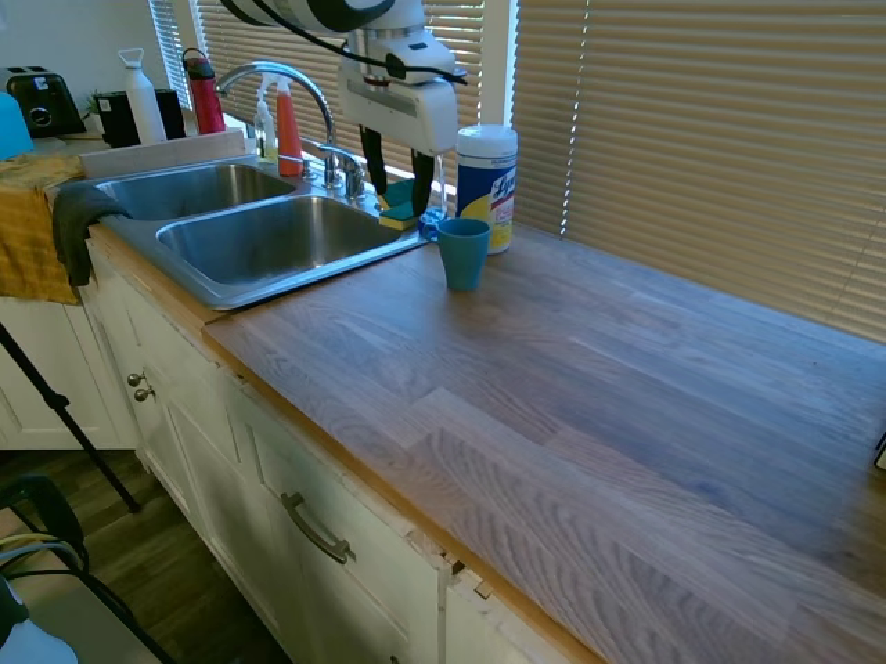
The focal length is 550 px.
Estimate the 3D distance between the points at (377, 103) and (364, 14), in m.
0.14
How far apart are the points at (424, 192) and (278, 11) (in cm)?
25.1
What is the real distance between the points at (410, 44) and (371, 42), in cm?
4.1
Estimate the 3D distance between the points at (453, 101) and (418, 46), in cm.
6.5
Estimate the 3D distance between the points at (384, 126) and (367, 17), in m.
0.15
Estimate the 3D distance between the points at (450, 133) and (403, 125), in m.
0.06
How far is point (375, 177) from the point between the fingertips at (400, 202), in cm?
4.8
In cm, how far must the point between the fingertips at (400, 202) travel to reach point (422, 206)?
5.1
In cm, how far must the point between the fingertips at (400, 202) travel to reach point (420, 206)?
5.2
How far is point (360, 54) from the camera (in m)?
0.59
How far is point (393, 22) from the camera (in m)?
0.56
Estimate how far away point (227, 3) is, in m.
0.55
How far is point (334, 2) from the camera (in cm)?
48.4
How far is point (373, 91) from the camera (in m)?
0.65
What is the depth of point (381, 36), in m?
0.57
